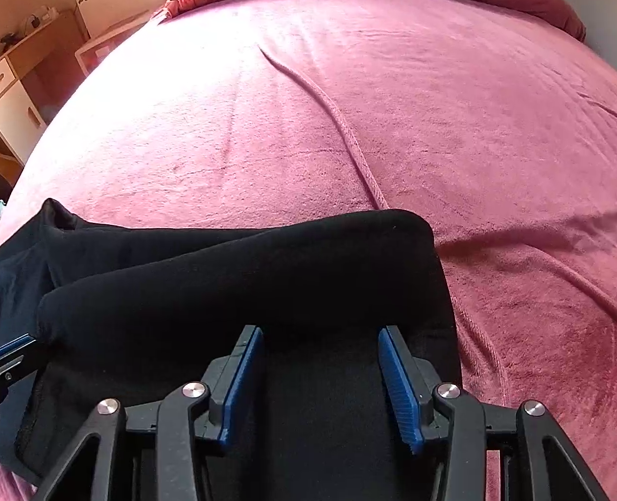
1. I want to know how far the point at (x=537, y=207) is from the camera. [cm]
18.3 centimeters
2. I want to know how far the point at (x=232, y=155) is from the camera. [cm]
23.5 centimeters
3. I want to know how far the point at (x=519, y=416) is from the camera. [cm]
5.9 centimeters
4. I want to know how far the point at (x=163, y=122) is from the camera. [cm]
28.2 centimeters
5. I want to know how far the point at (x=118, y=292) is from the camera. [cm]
14.0 centimeters
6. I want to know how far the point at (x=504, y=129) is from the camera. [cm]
23.2 centimeters
